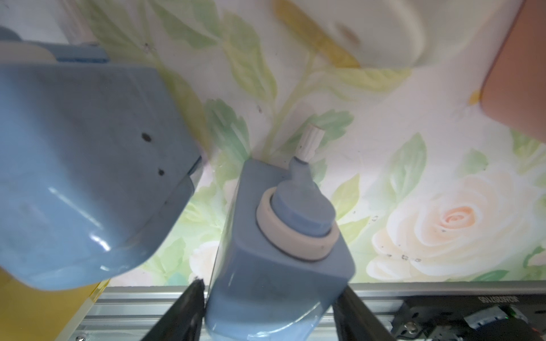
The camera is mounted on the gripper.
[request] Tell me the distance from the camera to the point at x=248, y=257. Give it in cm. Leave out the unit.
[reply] 7.0
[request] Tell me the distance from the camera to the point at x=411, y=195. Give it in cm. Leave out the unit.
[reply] 14.8
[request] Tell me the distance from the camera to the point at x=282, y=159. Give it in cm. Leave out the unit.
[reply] 13.1
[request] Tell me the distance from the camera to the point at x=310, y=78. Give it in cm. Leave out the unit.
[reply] 10.9
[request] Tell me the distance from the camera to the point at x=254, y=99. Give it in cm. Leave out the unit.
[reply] 11.3
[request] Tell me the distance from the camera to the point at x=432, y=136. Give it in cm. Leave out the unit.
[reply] 12.6
